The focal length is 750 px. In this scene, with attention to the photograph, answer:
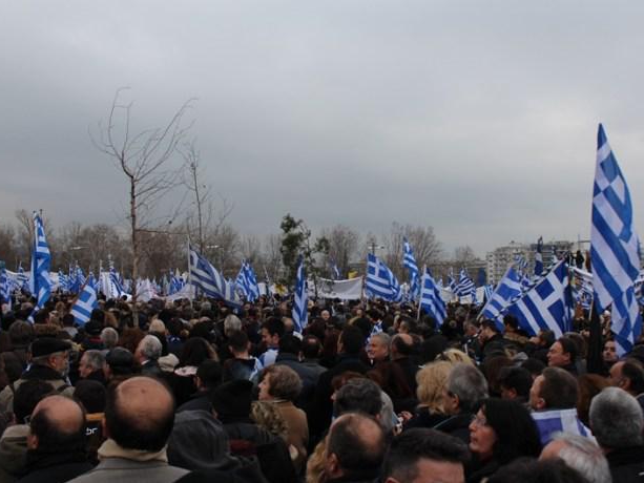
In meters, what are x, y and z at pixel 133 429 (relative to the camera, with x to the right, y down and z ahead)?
(-0.81, 0.81, 3.23)

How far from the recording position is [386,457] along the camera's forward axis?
3.06 meters

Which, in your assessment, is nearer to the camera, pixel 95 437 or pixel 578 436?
pixel 578 436

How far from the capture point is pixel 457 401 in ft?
16.9

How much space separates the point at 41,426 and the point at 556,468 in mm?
2618

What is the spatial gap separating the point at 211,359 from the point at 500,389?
250 cm

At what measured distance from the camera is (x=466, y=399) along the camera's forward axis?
5.14 meters

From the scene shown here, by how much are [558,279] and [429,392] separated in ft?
20.5

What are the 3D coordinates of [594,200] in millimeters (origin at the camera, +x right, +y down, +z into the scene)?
(2955, -450, 8083)

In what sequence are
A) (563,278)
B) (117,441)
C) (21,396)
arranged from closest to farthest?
(117,441), (21,396), (563,278)

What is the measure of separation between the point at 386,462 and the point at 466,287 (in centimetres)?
2902

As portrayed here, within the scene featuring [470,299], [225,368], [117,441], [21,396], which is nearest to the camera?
[117,441]

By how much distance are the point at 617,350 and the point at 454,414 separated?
3504 mm

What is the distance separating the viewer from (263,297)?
129 feet

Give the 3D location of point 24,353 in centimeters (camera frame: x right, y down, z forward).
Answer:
(-367, 138, 933)

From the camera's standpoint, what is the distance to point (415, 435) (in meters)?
3.01

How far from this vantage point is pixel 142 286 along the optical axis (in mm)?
38284

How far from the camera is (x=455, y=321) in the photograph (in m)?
17.0

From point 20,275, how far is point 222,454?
4205 cm

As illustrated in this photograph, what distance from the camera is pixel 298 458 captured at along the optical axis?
5.69 metres

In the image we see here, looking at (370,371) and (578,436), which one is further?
(370,371)

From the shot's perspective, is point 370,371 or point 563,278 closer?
point 370,371

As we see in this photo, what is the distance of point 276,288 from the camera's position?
45.9 metres
